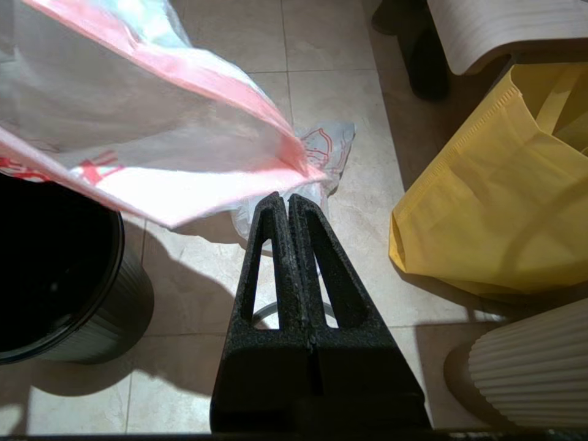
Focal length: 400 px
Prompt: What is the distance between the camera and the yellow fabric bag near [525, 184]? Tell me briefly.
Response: 49.4 centimeters.

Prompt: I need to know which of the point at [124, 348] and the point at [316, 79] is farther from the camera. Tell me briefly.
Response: I think the point at [316, 79].

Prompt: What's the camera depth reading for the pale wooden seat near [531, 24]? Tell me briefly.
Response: About 46.1 centimeters.

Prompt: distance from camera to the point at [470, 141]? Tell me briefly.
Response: It's 53.6 centimeters away.

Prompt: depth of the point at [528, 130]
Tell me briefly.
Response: Somewhere near 45.8 centimeters.

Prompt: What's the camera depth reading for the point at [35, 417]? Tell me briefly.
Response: That's 58.2 centimeters.

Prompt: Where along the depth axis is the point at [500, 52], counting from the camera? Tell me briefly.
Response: The depth is 46.8 centimeters.

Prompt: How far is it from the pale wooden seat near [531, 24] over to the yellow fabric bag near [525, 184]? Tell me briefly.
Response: Approximately 17.9 centimeters.

